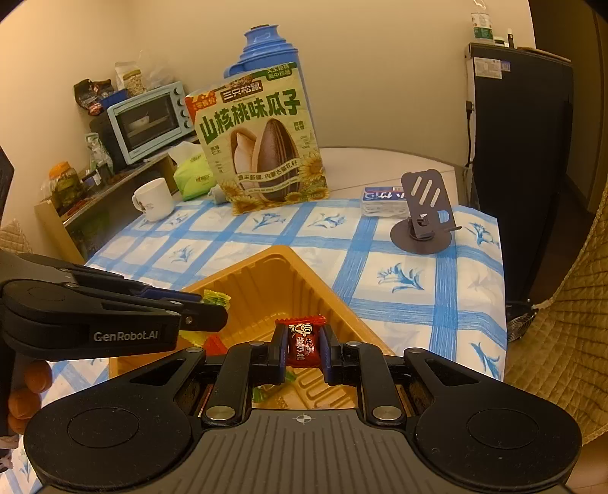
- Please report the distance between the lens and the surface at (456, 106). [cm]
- about 80.4 cm
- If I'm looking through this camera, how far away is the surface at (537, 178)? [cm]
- about 55.5 cm
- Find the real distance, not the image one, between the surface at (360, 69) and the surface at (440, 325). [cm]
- about 99.3 cm
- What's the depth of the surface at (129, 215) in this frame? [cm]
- about 135.2 cm
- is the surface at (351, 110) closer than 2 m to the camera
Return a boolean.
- true
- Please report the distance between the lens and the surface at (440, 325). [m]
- about 0.258 m
